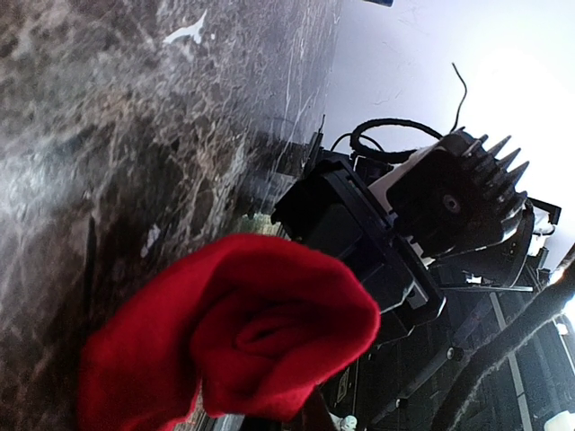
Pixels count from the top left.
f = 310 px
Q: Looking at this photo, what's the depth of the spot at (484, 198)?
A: 2.9 in
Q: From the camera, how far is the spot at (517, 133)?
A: 24.3 in
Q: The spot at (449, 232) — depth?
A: 3.8 in
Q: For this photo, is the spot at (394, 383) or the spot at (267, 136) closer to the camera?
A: The spot at (267, 136)
